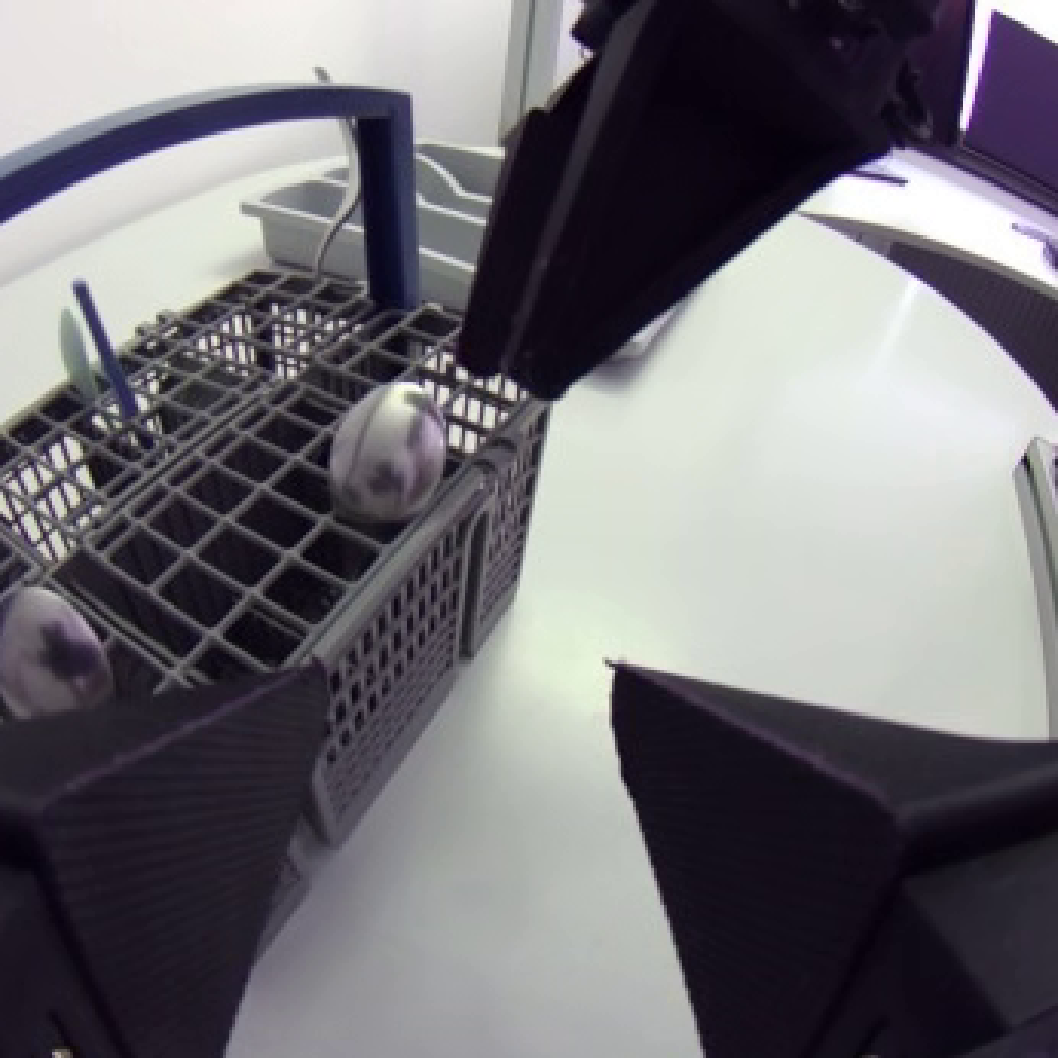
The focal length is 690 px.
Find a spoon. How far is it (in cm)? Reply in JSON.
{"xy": [383, 454], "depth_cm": 17.0}
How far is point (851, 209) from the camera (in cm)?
94.0
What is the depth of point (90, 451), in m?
0.19
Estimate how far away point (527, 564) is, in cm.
32.9
